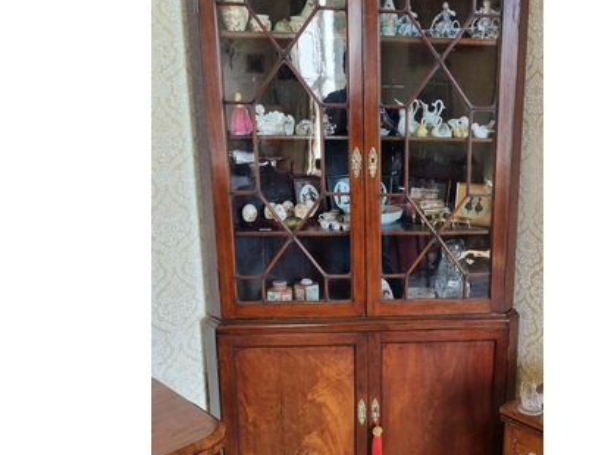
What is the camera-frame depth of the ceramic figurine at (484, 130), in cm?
179.2
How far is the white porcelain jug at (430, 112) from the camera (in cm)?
180.0
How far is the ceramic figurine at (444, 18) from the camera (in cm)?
173.9
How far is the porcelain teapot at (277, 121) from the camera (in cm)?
176.5
